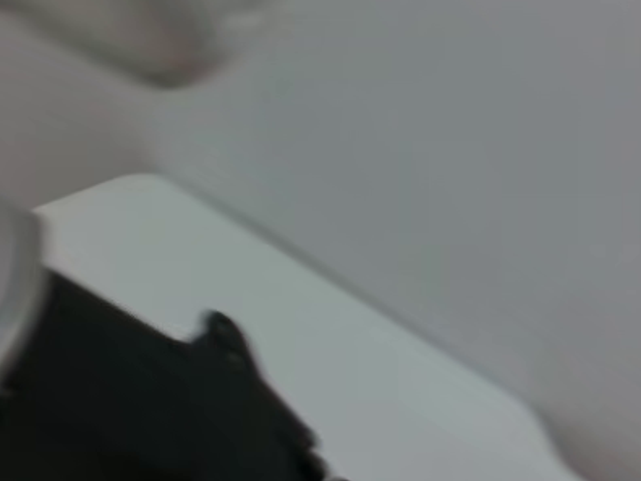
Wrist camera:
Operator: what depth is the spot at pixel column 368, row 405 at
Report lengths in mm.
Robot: The spot at pixel column 368, row 405 sits about 567mm away.
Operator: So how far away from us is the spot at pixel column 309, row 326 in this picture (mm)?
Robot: I'd estimate 631mm.
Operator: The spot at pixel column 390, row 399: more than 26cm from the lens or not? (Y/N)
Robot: Y
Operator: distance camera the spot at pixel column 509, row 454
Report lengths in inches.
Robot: Somewhere near 21.0in.
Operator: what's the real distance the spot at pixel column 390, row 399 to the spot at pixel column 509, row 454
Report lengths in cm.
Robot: Around 7.7cm, point to point.
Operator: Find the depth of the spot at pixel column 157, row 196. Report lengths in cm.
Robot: The spot at pixel column 157, row 196 sits about 77.8cm away.
